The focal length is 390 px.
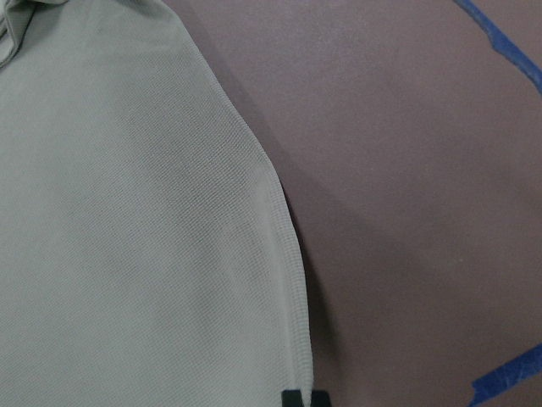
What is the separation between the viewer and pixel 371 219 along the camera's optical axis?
0.22m

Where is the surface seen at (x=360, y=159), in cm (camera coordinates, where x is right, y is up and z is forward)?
(5.2, 2.5, 23.2)

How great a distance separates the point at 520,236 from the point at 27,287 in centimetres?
32.5

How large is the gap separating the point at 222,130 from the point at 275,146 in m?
0.04

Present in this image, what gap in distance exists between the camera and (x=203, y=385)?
234 mm

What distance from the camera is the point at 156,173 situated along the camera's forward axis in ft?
0.90

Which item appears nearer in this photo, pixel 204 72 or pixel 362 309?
pixel 362 309

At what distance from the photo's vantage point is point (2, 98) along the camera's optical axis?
33.8 centimetres

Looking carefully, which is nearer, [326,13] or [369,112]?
[369,112]

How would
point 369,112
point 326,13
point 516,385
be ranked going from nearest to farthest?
point 516,385 < point 369,112 < point 326,13

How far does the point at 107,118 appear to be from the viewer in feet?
0.97

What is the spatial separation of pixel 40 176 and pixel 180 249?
0.466 ft

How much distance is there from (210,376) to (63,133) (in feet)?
0.71

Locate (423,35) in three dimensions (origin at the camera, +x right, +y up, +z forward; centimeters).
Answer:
(9.0, 10.0, 23.4)

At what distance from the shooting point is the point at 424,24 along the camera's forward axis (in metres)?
0.23

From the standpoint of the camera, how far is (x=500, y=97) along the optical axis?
0.21 m

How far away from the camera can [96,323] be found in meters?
0.27

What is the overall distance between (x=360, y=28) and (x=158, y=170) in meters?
0.16

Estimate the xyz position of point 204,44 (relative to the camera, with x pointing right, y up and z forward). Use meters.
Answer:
(-0.049, 0.114, 0.282)

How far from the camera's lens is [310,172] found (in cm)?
24.0

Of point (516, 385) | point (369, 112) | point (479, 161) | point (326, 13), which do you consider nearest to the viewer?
point (516, 385)

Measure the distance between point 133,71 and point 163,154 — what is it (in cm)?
7.5

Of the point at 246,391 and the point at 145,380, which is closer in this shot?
the point at 246,391
